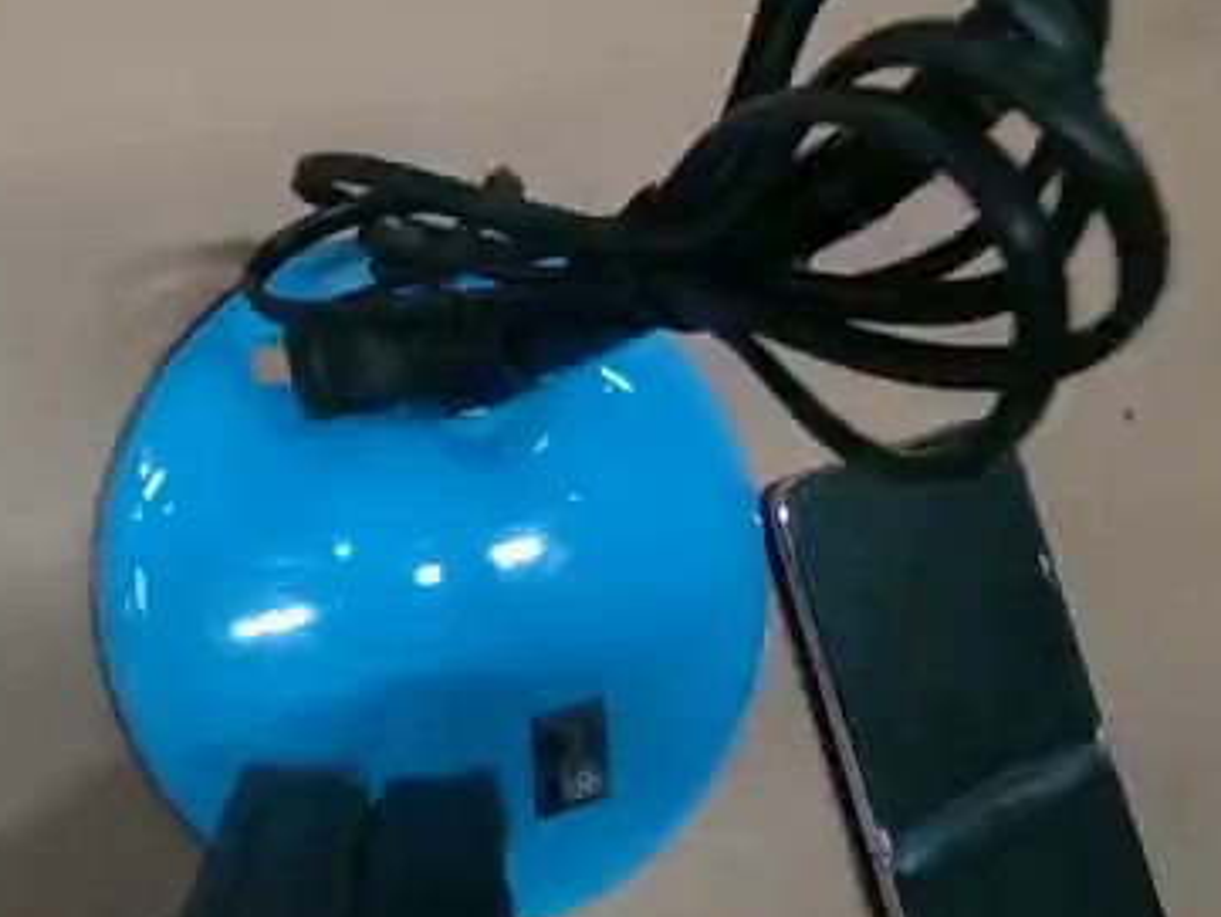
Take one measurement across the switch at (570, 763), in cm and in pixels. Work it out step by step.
Real size ≈ 1.8 cm
Edges: (568, 710), (573, 811)
Size in pixels = √((573 − 568)² + (811 − 710)²) = 101 px
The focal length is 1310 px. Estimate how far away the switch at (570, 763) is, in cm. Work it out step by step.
Depth = focal length × real size / size in pixels = 1310 × 1.8 / 101 = 23.3 cm
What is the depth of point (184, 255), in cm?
25.4
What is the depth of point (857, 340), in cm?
14.1
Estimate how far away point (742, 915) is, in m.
0.278
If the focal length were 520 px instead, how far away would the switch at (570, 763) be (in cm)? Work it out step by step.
Depth = focal length × real size / size in pixels = 520 × 1.8 / 101 = 9.3 cm
